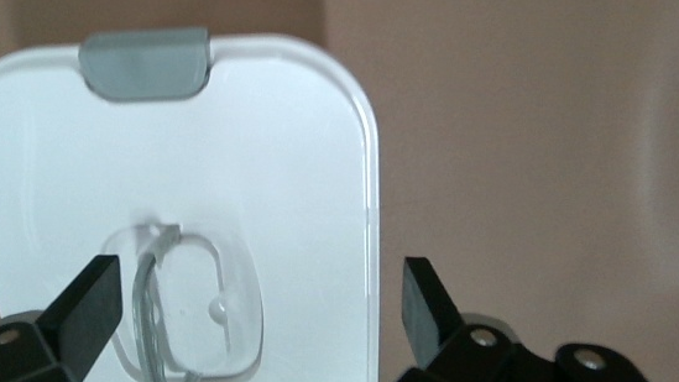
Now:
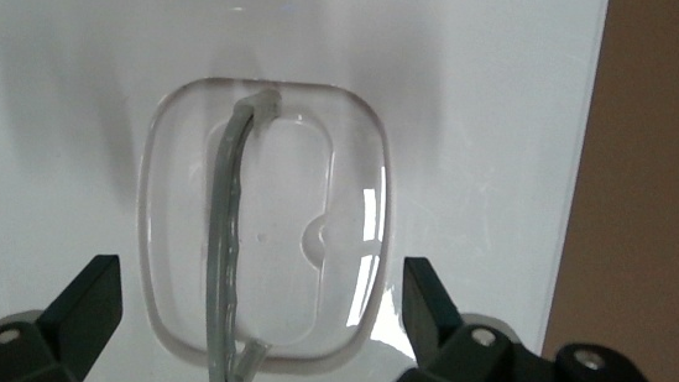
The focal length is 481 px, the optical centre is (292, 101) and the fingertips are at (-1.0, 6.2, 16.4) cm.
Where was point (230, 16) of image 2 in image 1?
[136, 191]
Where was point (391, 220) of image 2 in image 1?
[261, 295]
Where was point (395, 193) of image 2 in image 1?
[260, 281]
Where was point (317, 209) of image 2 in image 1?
[214, 292]
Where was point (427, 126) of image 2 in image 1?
[272, 241]
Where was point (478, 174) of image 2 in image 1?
[310, 266]
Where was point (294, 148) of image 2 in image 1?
[194, 260]
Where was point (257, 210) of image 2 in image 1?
[176, 297]
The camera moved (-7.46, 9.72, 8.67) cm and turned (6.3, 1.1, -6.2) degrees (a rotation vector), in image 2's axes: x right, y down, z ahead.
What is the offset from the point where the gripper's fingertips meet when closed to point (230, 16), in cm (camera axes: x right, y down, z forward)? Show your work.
Match in image 1: (136, 191)
Lens distortion: small
Corrected for the turn = (136, 191) rotated by (-6.3, -1.1, 6.2) degrees = (110, 229)
Shift in y = 229 - 16 = 213 px
Pixels from centre = 229 - 101 = 128 px
Depth = (focal length * move down - pixels from centre * move ahead) / shift = (481 * 9.72 - 128 * 8.67) / 213 = (4675.32 - 1109.76) / 213 = 3565.56 / 213 = 16.7 cm
Right of the camera = (x - centre x) * depth / focal length = (230 - 292) * 16.7 / 481 = -2.2 cm
Down from the camera = (y - centre y) * depth / focal length = (16 - 101) * 16.7 / 481 = -3.0 cm
Offset = (right, down, depth) - fingertips = (-2.2, -3.0, 16.7) - (-1.0, 6.2, 16.4) = (-1.2, -9.2, 0.3) cm
Between the fingers? no
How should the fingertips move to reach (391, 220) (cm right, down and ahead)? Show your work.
Match in image 1: (261, 295)
Lens distortion: small
Corrected for the turn = (261, 295) rotated by (-6.3, -1.1, 6.2) degrees = (225, 355)
Shift in x = 225 - 391 = -166 px
Pixels from centre = 225 - 292 = -67 px
Depth = (focal length * move right - pixels from centre * move ahead) / shift = (481 * (-7.46) - (-67) * 8.67) / (-166) = (-3588.26 - (-580.89)) / (-166) = -3007.37 / (-166) = 18.1 cm
Right of the camera = (x - centre x) * depth / focal length = (391 - 292) * 18.1 / 481 = 3.7 cm
Down from the camera = (y - centre y) * depth / focal length = (220 - 101) * 18.1 / 481 = 4.5 cm
Offset = (right, down, depth) - fingertips = (3.7, 4.5, 18.1) - (-1.0, 6.2, 16.4) = (4.7, -1.7, 1.7) cm
Between the fingers? no
